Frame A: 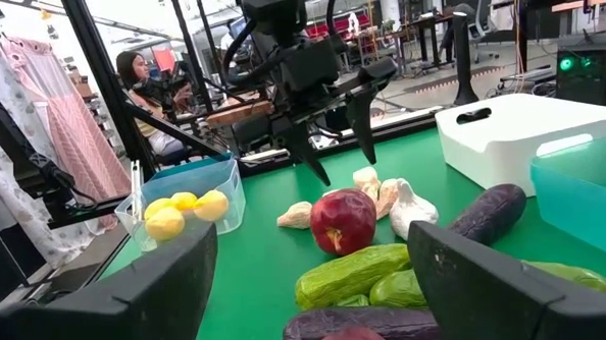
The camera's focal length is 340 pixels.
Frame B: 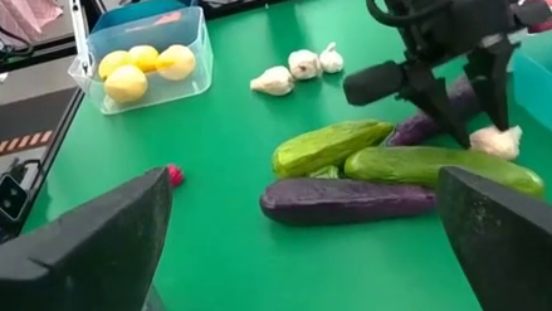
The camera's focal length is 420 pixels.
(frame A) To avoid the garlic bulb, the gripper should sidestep left.
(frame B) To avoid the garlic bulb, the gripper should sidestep left.
